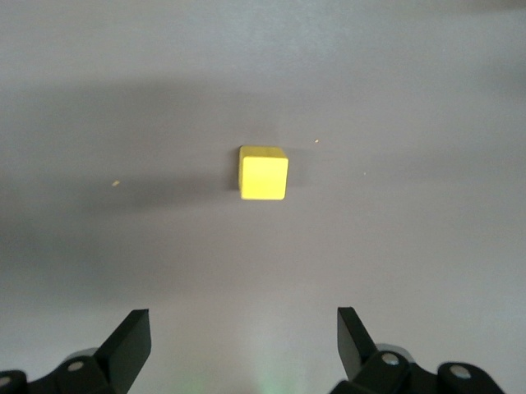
To get the tool pointing straight at the yellow block, which way do I go and by how much?
(A) right 12 millimeters / down 75 millimeters
(B) right 12 millimeters / up 75 millimeters
B
Measured only along the gripper's pointing direction, how far away from the fingertips is the yellow block?
(A) 122 millimeters
(B) 198 millimeters
(C) 323 millimeters
(D) 75 millimeters
B
